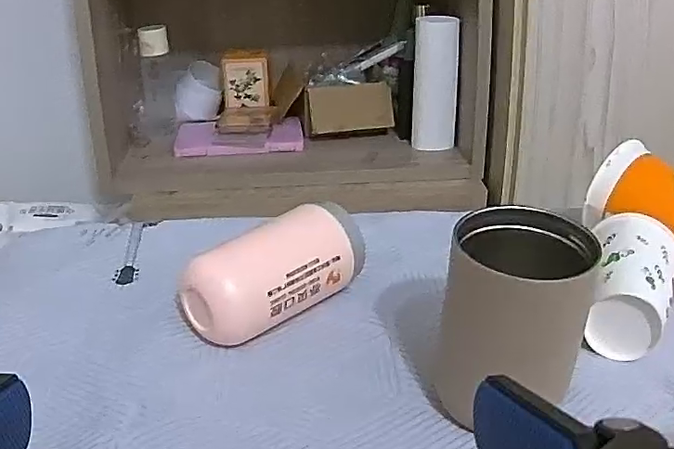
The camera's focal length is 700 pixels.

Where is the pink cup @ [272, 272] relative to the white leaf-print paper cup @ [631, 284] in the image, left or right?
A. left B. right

A

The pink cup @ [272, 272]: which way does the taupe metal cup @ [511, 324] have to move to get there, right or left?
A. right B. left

B

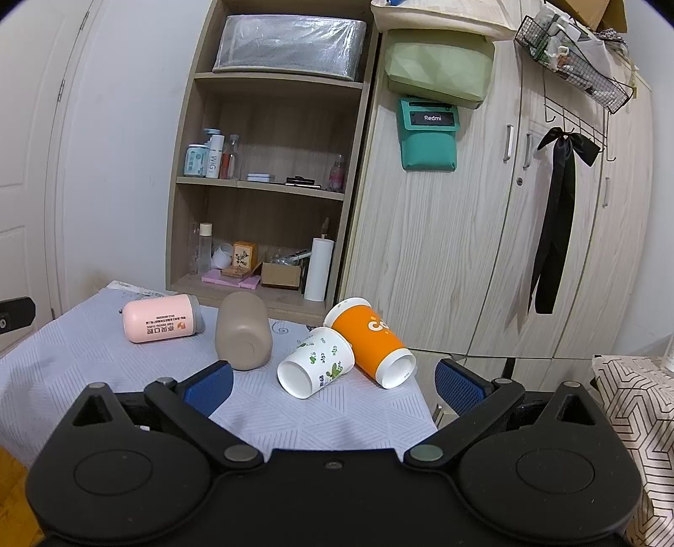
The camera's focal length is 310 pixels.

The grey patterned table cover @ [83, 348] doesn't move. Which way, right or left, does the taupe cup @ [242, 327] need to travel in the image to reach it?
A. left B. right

A

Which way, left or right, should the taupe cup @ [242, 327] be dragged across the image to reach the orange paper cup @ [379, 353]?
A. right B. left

A

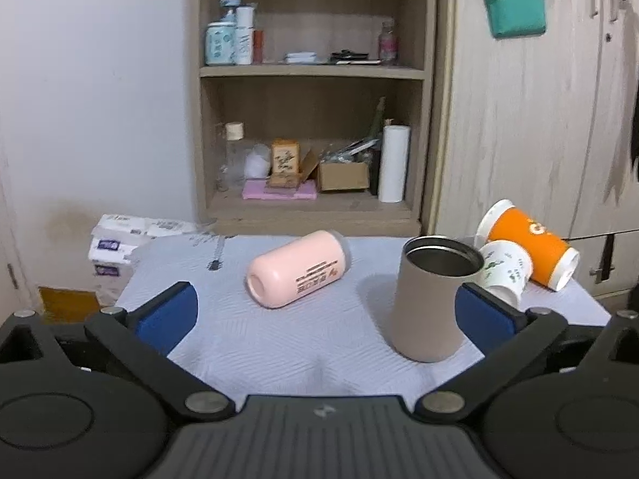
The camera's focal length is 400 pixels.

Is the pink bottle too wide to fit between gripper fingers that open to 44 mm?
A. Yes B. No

A

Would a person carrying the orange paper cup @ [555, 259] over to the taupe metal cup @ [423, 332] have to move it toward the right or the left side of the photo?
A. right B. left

B

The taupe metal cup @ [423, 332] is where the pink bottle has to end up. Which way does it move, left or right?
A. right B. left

A

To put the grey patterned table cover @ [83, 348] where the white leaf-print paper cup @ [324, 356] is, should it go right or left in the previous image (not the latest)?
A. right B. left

A

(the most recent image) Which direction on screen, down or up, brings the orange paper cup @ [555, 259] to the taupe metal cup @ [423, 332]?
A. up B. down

B

